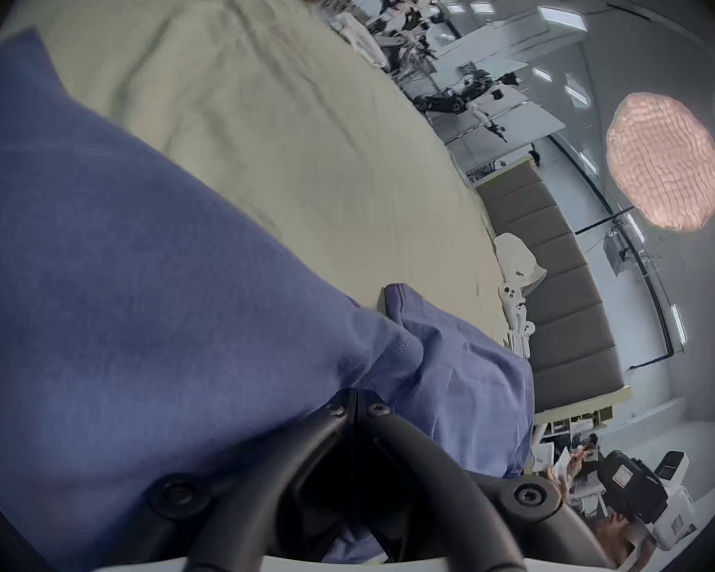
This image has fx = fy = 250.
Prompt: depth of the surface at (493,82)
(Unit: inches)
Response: 67.3

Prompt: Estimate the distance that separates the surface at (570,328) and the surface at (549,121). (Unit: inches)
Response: 110.2

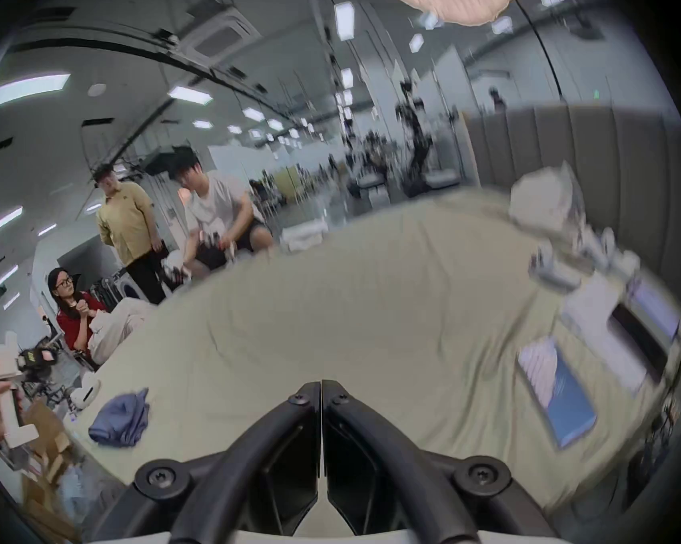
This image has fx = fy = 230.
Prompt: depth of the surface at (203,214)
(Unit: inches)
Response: 50.8

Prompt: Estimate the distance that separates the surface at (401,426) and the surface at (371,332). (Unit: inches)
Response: 7.4

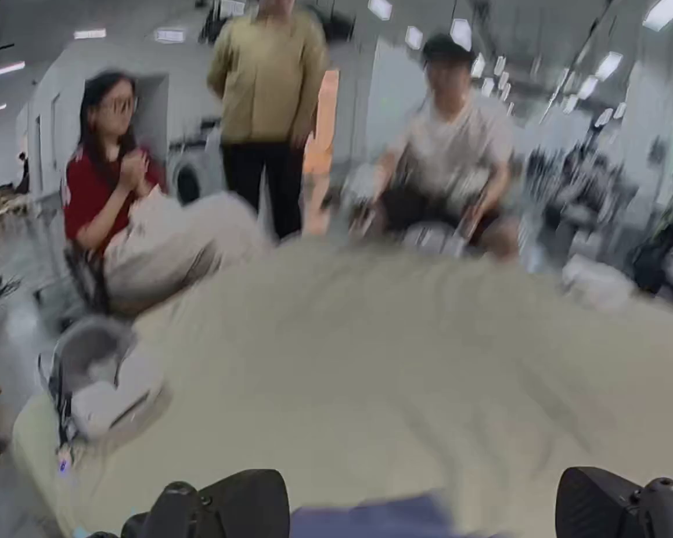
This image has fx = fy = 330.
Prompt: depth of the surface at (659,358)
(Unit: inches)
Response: 19.0

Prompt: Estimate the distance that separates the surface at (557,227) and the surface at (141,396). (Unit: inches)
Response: 165.5

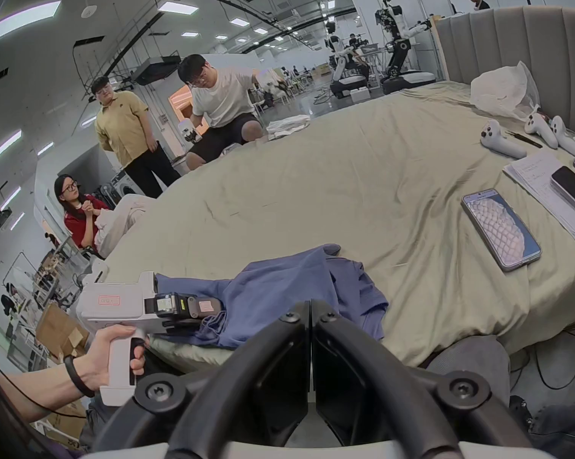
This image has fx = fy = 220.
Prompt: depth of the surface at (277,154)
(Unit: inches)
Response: 31.5

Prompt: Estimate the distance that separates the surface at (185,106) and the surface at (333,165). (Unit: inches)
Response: 304.6

